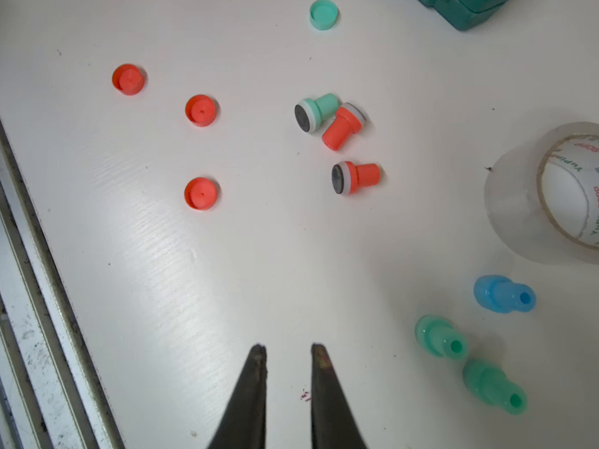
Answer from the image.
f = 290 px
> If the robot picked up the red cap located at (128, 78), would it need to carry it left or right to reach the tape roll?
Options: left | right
right
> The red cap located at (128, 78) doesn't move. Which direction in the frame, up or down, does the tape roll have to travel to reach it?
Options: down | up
up
